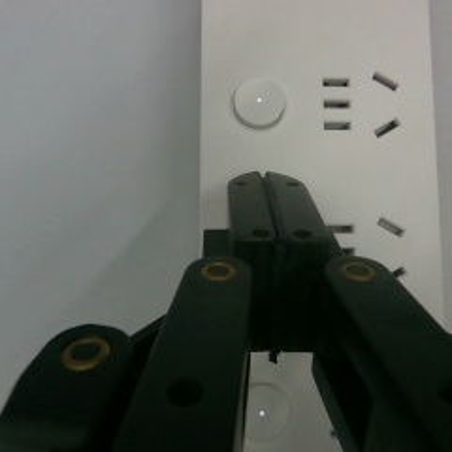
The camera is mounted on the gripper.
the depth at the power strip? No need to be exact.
12 cm or so.
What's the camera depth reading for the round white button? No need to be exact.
Approximately 12 cm.
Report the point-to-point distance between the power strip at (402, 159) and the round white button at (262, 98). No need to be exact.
About 4 cm, straight-line.
